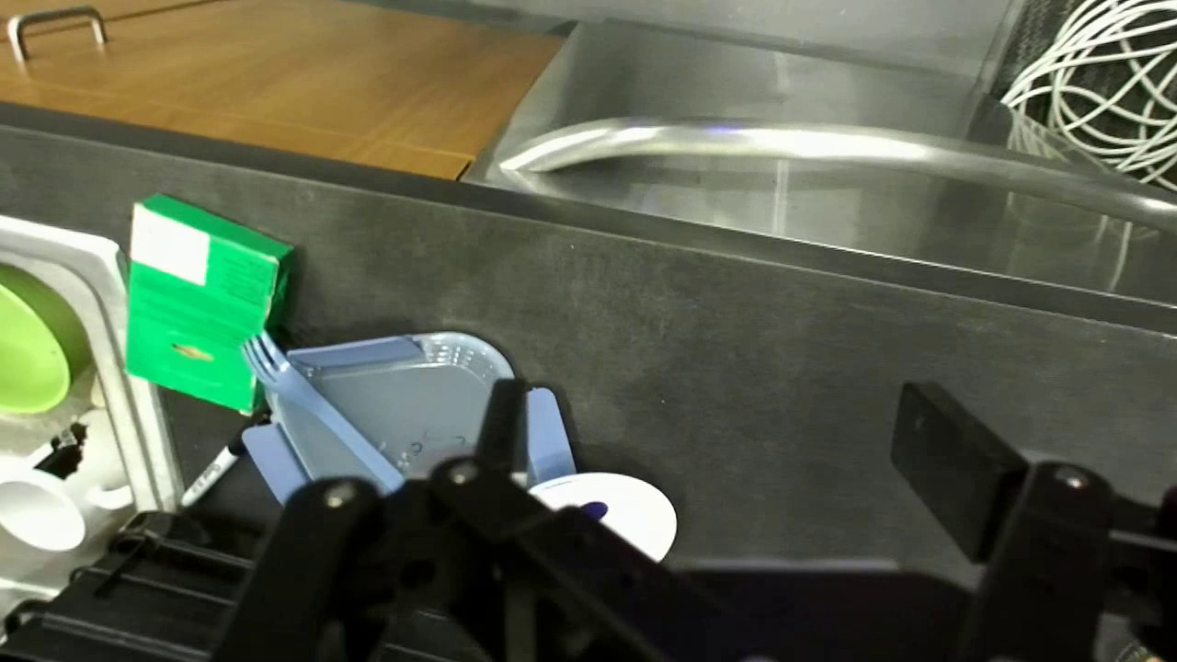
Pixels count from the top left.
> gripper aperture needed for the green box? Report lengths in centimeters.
Around 8.4 cm
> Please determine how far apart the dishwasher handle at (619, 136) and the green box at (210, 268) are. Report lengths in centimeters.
Around 26.2 cm
